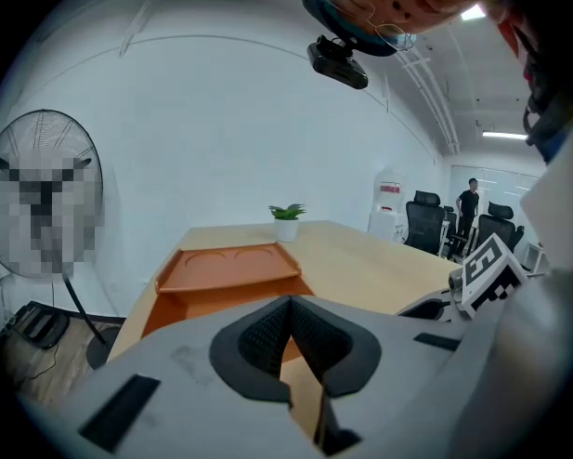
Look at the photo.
> In this picture, how far from the camera is pixel 297,197?
37.1 in.
> How far back from the lens is pixel 287,158?
33.1 in.
> Estimate, in the real 3D scene, the distance from pixel 385,191 to pixel 297,197.
36.9 in.
> Check: pixel 181,282 nearer than 10 in to camera?
Yes.
> Who's closer to the camera, pixel 293,219 or pixel 351,173?
Pixel 293,219.
